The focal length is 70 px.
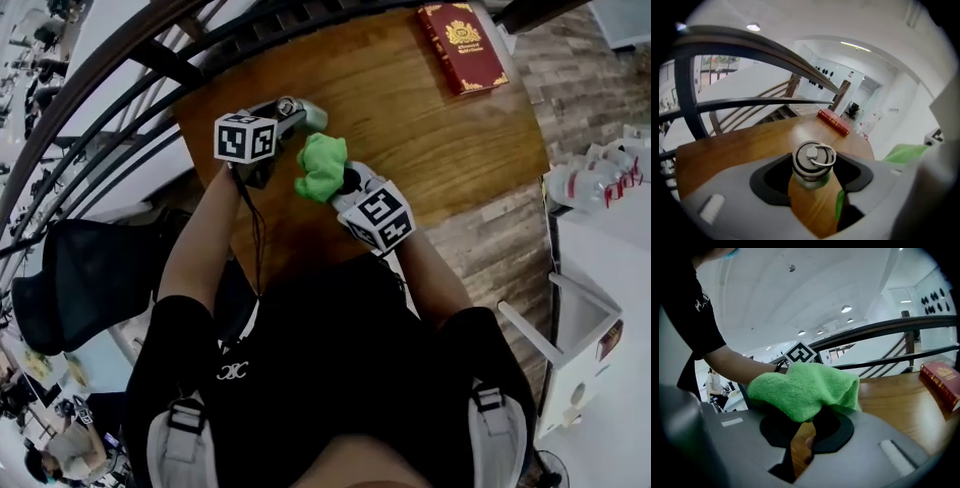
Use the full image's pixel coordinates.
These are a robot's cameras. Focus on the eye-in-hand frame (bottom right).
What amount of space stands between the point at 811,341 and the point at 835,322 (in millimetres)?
2803

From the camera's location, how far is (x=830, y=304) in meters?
3.307

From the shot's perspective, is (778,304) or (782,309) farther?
(782,309)

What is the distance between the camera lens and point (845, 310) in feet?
8.498

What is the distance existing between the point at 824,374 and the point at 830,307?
511.2 centimetres

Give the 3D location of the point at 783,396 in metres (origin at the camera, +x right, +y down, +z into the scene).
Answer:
(-0.025, 0.030, 0.063)

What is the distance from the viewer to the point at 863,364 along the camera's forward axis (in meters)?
0.397

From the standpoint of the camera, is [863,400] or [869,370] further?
[869,370]

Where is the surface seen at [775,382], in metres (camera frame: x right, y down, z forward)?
(-0.034, 0.017, 0.066)

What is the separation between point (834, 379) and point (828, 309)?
17.169 ft

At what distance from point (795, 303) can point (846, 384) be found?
13.919ft

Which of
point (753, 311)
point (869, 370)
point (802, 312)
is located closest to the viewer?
point (869, 370)

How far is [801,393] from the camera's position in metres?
0.066

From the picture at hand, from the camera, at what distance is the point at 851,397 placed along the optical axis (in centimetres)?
9.1

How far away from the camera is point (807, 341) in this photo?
668.4 centimetres

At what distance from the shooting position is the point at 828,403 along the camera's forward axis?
2.77 inches

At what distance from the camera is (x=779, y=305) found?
2.688 metres

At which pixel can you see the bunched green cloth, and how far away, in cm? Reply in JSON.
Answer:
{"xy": [804, 389], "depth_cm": 6.8}
